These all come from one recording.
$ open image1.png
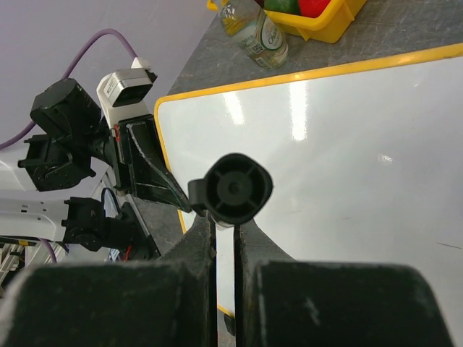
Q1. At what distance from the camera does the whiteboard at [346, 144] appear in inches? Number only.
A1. 7.7

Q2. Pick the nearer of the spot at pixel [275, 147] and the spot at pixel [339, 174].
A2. spot at pixel [339, 174]

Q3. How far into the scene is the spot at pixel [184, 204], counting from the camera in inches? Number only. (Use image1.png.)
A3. 13.3

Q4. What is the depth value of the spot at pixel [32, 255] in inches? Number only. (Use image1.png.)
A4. 38.1

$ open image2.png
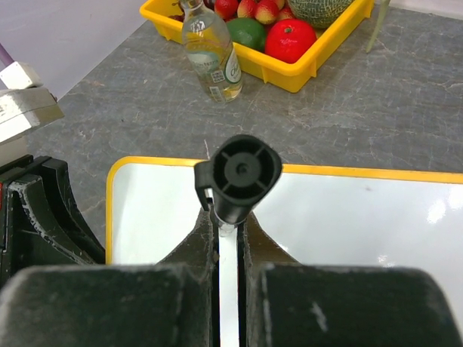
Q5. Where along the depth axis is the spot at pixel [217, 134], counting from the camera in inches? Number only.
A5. 17.6

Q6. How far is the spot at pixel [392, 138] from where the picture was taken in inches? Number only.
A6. 14.6

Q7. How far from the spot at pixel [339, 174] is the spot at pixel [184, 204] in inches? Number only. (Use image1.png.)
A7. 7.5

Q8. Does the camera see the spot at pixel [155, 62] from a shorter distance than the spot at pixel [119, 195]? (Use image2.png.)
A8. no

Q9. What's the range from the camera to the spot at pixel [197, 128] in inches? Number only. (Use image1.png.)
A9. 11.5

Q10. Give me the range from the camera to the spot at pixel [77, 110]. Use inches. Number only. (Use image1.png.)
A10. 13.6

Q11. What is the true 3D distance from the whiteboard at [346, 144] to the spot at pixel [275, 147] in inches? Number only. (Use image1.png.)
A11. 2.4

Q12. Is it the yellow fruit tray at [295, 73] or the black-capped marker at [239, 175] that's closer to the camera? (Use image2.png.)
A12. black-capped marker

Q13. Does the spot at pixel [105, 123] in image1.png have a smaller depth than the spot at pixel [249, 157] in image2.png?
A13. no

